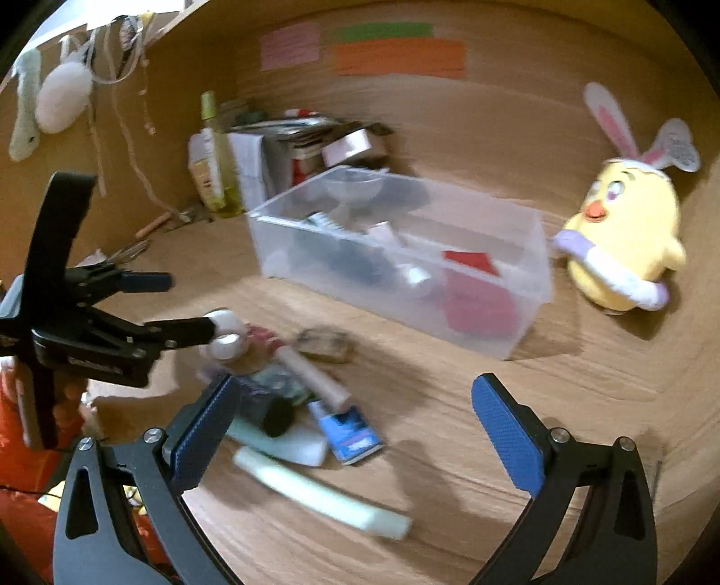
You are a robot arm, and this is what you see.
From the camera's point of view, which is nearer: the surface at (229, 118) or the surface at (476, 276)? -> The surface at (476, 276).
How far from the surface at (524, 446) is the surface at (476, 276) in centimeters? -> ~12.1 cm.
Give me the depth of the surface at (180, 193). (Unit: centimeters) -> ~44.8 cm.
What's the length of the vector from the surface at (180, 193) to the surface at (273, 125) in centimeters? -> ~24.8 cm.
Estimate how far from the lens the surface at (273, 125) is. (Unit: centimeters) -> ~35.4 cm.
